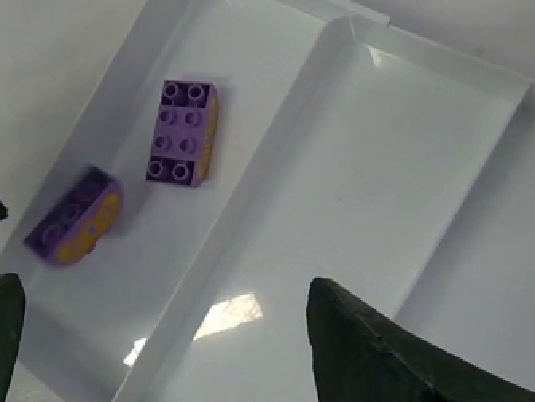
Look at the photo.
To reach the purple studded plastic brick at [188, 114], does the white tray at [502, 214] need to go left or right, judging by the image?
A) right B) left
Answer:
B) left
Tell me whether the purple studded plastic brick at [188, 114] needs to go down or up in the image to reach the white tray at [502, 214].
A) up B) down
Answer:
B) down
Will the fingertips stop short of the white tray at [502, 214] if the gripper is pushed forward 18 centimetres?
A) No B) Yes
Answer:
A) No
